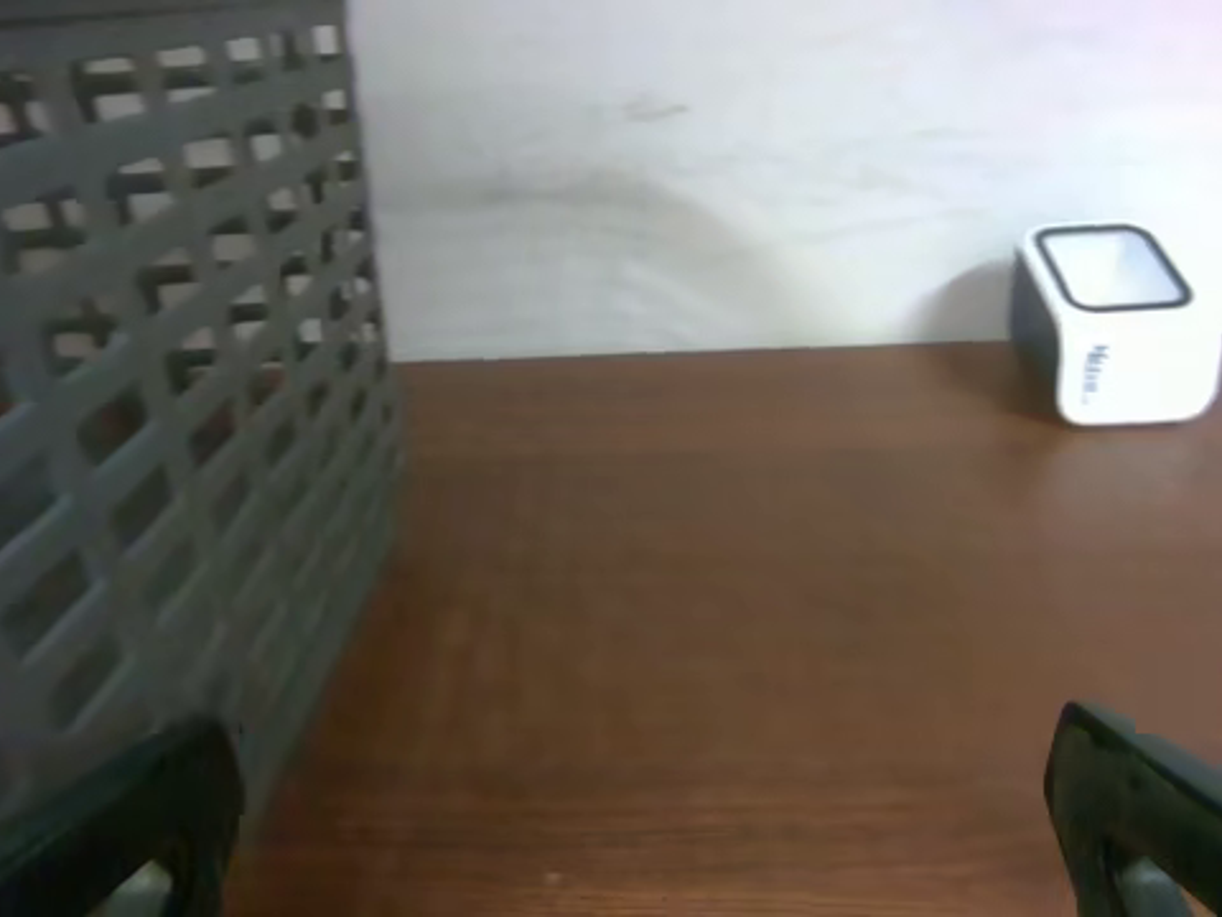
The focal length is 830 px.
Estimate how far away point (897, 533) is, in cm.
41.2
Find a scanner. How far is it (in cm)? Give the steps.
Location: (1118, 324)
Edges: (1012, 327), (1220, 319)
Apparent span = √((1220 - 1012)² + (327 - 319)²) = 208 px
Actual span ≈ 12.2 cm
Depth = focal length · actual span / apparent span = 830 · 12.2 / 208 = 48.7 cm
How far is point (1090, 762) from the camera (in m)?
0.087
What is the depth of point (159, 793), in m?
0.080
